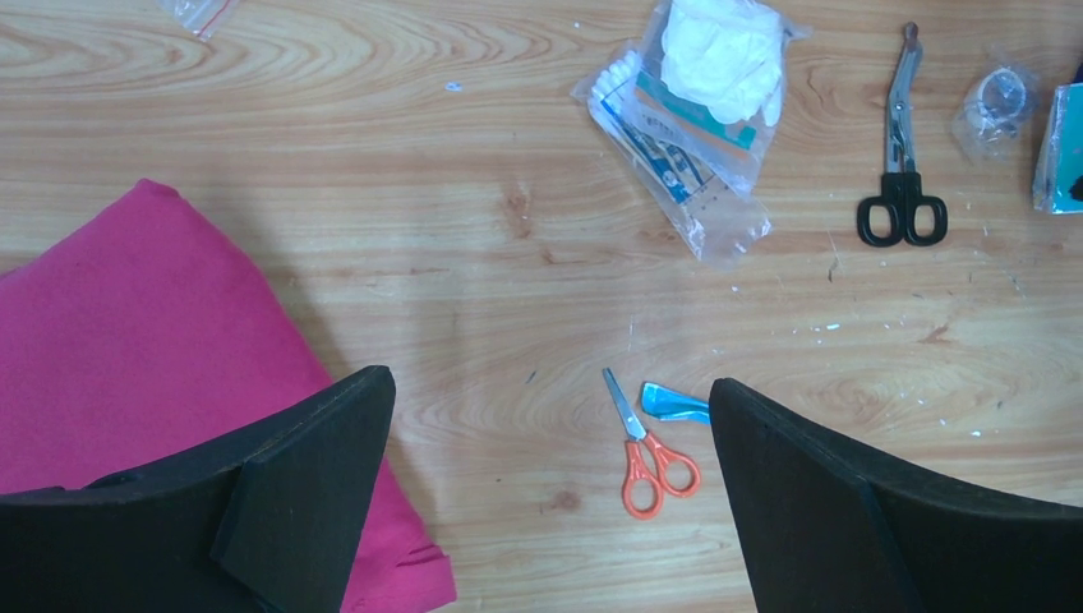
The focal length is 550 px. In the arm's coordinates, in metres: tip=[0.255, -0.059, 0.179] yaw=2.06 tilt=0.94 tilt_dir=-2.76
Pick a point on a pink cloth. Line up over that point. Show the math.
Pink cloth: at (156, 354)
Spot straight below the gripper: (510, 361)
Gap right in the image ≈ -0.158 m
Gap up in the image ≈ 0.003 m
Image right, in the arm's axes = (cos(yaw), sin(yaw)) = (cos(2.06), sin(2.06)) = (-0.470, 0.883)
Image up, in the arm's axes = (-sin(yaw), cos(yaw)) = (-0.883, -0.470)
Move = gap right × image right + gap up × image up = -0.158 × (-0.470, 0.883) + 0.003 × (-0.883, -0.470) = (0.072, -0.141) m
Goal = tip + move = (0.255, -0.059) + (0.072, -0.141) = (0.327, -0.200) m
Distance to move = √(0.072² + (-0.141)²) = 0.158 m
Lined up before moving (within 0.02 m)? 0.158 ≥ 0.02, so no
